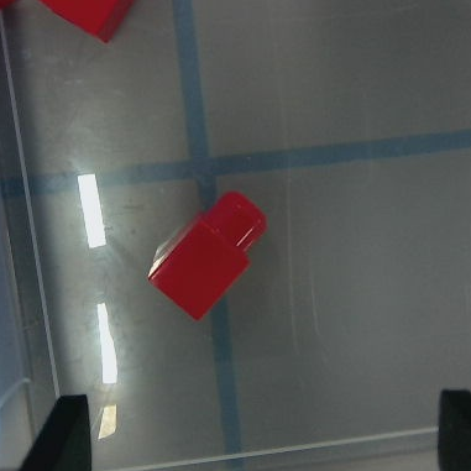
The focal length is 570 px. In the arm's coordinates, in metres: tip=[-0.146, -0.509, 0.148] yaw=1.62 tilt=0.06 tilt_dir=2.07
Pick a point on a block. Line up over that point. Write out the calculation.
Block: pixel (207, 258)
Where the gripper would land: (228, 286)
Offset right in the picture ≈ -0.012 m
Offset up in the picture ≈ 0.023 m
Picture right, in the arm's axes = (cos(yaw), sin(yaw)) = (cos(1.62), sin(1.62)) = (-0.049, 0.999)
Picture up, in the arm's axes = (-sin(yaw), cos(yaw)) = (-0.999, -0.049)
Move = offset right * picture right + offset up * picture up = -0.012 * (-0.049, 0.999) + 0.023 * (-0.999, -0.049) = (-0.022, -0.013) m
New position = tip + move = (-0.146, -0.509) + (-0.022, -0.013) = (-0.168, -0.522) m
Length of the move = sqrt((-0.022)^2 + (-0.013)^2) = 0.026 m
Already lined up (within 0.02 m)? 0.026 >= 0.02, so no
